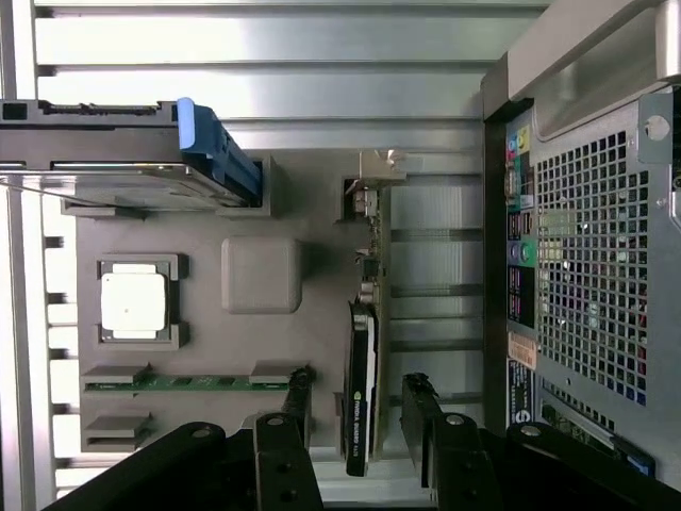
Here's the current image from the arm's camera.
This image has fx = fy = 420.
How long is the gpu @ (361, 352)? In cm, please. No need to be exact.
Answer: 9 cm
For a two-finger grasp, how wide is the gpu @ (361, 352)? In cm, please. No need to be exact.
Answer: 2 cm
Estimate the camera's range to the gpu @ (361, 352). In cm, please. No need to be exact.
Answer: 22 cm
